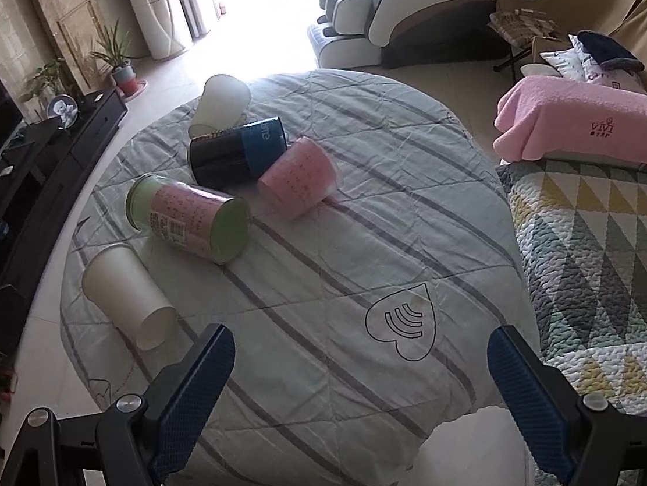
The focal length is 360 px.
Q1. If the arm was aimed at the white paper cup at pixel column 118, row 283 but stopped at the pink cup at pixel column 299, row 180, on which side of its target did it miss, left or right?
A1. right

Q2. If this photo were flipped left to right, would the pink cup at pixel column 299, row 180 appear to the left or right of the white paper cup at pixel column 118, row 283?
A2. left

